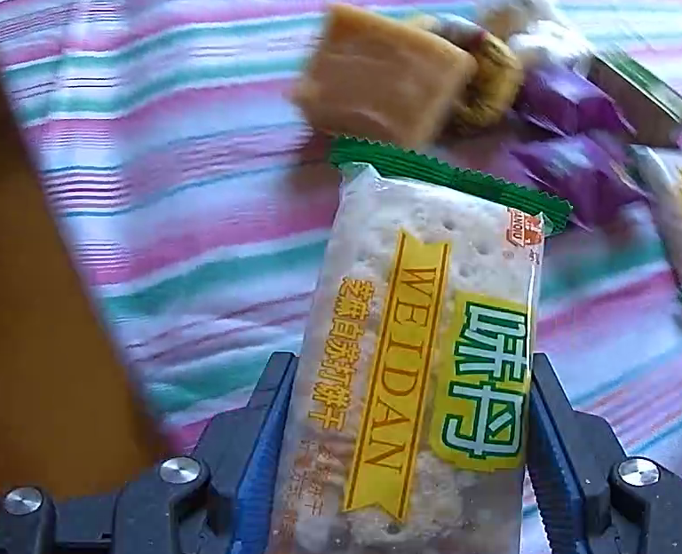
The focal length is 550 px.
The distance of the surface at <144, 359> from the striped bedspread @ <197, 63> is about 0.18 metres.
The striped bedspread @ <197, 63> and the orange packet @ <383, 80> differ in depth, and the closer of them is the orange packet.
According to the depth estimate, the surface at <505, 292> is 0.11 metres from the camera.
